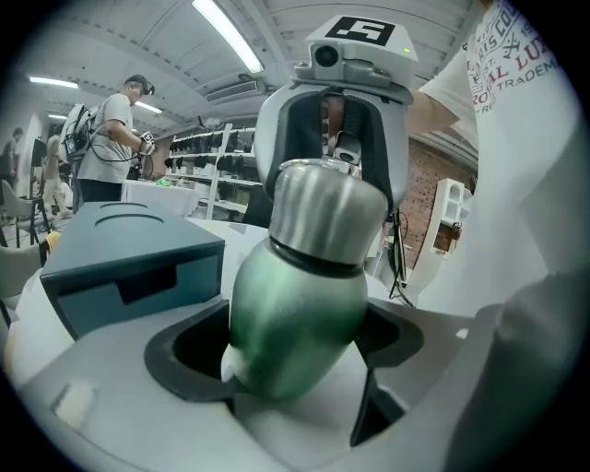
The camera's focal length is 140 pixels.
- camera distance difference point (233, 172) vs point (170, 261): 200.0 centimeters.
- shallower of point (230, 254) and point (239, 210): Point (230, 254).
- lens-to-point (186, 259) distance: 9.8 centimeters.
- point (251, 156) z-depth: 190.2 centimeters.
- point (230, 259) depth from viewpoint: 24.7 centimeters.
